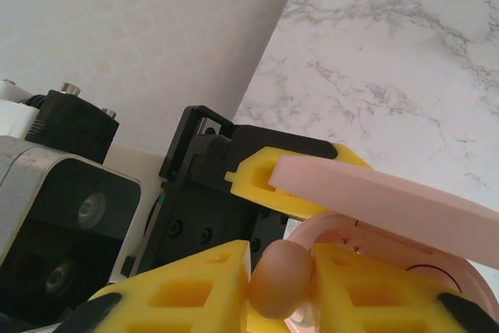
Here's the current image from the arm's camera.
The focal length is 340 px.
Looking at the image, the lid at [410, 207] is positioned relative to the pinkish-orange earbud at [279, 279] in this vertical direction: up.
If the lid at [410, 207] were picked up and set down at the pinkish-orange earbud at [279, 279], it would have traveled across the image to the left.
